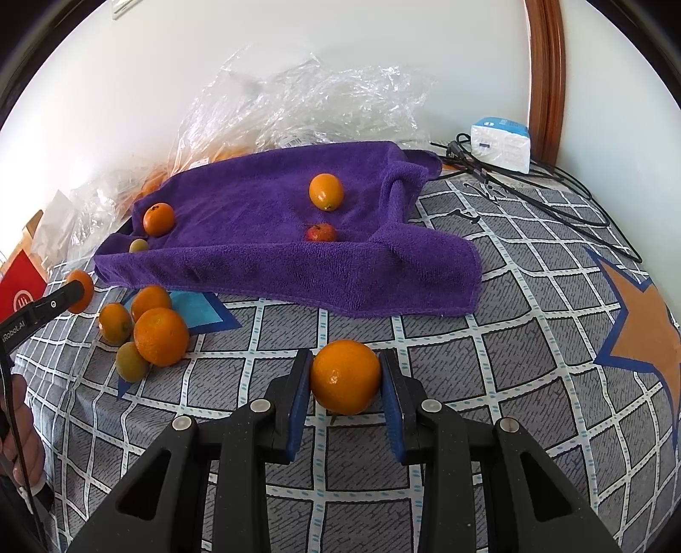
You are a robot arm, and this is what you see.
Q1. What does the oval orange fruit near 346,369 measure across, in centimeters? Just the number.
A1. 2.8

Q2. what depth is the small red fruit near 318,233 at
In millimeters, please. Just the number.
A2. 178

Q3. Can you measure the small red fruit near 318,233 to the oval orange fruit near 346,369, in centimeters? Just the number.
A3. 10.7

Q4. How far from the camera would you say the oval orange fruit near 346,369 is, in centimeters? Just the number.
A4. 9.9

